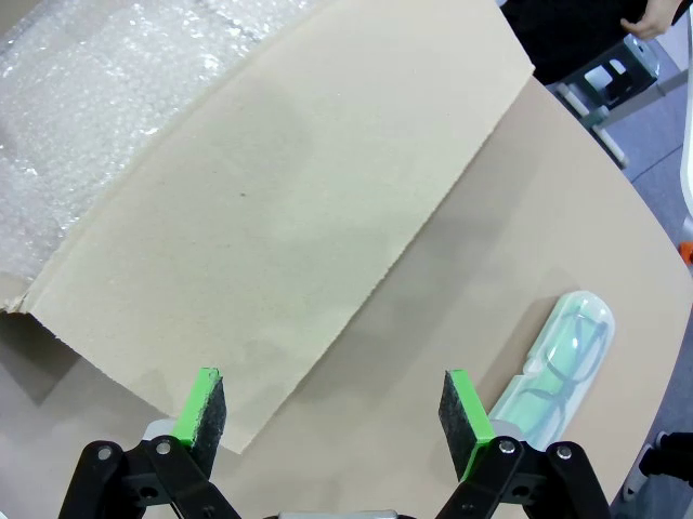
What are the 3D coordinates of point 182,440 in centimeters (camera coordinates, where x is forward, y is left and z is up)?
(9.2, 4.4, -4.7)

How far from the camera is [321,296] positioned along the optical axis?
19.2cm

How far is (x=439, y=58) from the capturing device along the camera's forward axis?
0.660 feet

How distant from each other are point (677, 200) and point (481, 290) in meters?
2.111

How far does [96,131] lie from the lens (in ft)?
0.700

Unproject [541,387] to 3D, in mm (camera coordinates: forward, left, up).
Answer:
(258, -145, -90)

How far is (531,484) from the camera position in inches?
3.29

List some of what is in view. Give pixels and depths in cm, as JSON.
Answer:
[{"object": "mint-green pack", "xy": [558, 367], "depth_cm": 26.1}]

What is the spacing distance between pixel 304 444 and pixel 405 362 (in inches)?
3.42

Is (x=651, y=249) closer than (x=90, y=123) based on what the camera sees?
No

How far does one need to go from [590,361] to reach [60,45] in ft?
1.619

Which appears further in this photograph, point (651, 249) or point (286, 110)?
point (651, 249)

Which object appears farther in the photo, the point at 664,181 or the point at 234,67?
the point at 664,181

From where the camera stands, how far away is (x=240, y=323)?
17.4cm

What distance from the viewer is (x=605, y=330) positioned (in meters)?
0.275

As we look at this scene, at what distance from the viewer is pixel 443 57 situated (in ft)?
0.665

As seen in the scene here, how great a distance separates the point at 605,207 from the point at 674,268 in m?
0.136

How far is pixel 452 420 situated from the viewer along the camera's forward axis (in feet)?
0.391
